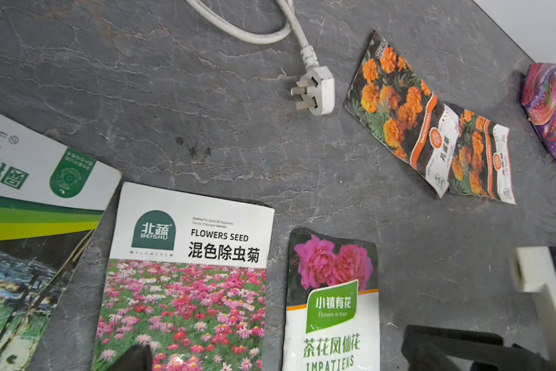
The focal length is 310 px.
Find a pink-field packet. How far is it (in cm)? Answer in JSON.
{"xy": [184, 304], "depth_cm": 20.2}
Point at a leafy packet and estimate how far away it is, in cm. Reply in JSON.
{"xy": [330, 344], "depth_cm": 25.6}
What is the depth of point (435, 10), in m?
0.430
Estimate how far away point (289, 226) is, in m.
0.258
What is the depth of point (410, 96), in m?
0.362
